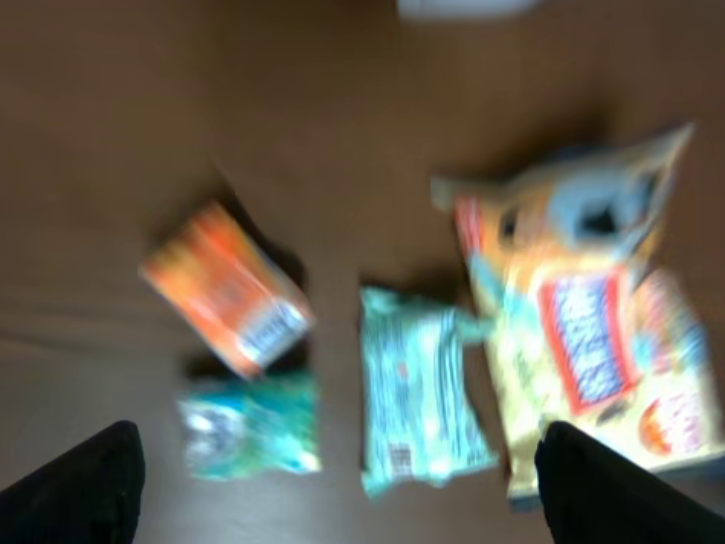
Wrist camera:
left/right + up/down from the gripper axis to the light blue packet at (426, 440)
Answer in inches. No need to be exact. Right 2 inches; down 5 inches
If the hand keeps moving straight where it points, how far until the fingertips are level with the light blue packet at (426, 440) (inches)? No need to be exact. Approx. 6 inches
